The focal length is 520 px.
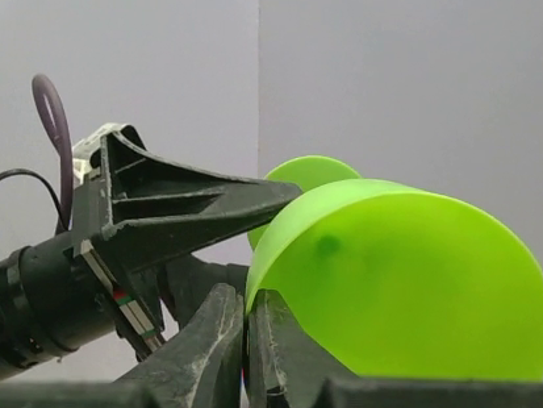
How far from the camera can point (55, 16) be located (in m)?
0.618

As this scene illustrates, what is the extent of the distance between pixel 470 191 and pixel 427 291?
51.6 centimetres

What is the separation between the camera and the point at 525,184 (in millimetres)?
590

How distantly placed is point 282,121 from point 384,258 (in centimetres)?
68.7

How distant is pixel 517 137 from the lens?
0.589 meters

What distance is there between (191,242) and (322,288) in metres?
0.064

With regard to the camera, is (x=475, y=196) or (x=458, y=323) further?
(x=475, y=196)

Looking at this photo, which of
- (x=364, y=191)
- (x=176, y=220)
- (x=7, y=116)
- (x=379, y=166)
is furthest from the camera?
(x=379, y=166)

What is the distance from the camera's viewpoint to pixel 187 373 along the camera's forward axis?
8.2 cm

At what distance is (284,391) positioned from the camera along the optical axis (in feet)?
0.241

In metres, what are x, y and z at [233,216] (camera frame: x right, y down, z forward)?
(-0.015, 0.005, 0.208)

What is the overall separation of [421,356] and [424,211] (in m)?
0.048

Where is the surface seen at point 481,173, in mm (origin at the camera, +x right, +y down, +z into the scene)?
(249, -36, 622)

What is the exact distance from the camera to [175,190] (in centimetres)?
24.5

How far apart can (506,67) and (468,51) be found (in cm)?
4.9

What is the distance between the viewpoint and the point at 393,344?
16.4 cm

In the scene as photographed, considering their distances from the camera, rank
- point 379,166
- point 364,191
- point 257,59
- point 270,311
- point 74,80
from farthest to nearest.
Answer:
point 257,59, point 379,166, point 74,80, point 364,191, point 270,311

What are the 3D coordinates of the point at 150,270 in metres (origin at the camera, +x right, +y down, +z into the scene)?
(-0.055, 0.030, 0.232)

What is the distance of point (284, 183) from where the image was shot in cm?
22.8

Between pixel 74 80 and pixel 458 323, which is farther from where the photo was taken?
pixel 74 80

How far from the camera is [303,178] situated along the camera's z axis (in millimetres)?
284

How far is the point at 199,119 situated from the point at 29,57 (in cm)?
25.5

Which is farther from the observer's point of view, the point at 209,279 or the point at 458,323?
the point at 209,279
